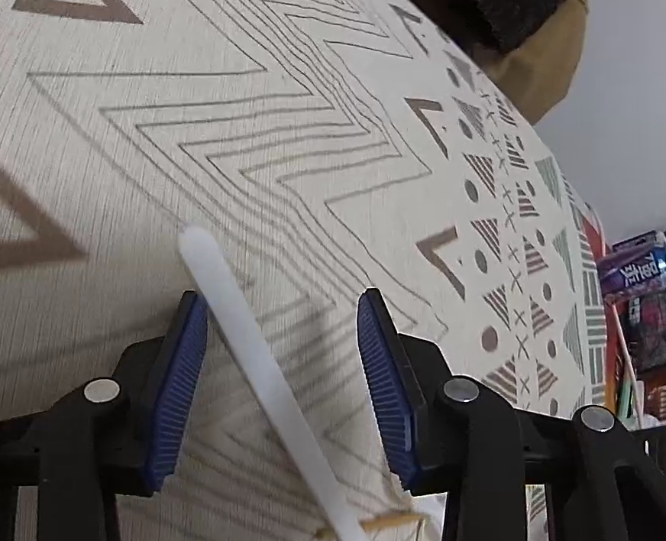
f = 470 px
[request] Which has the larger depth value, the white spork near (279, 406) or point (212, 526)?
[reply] the white spork near (279, 406)
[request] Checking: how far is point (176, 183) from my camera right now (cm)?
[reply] 13.1cm
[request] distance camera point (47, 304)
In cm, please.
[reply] 9.5cm
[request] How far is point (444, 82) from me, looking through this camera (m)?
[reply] 0.301m
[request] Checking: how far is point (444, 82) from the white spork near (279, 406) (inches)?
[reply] 9.9in
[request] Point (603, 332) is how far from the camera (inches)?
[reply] 18.2in
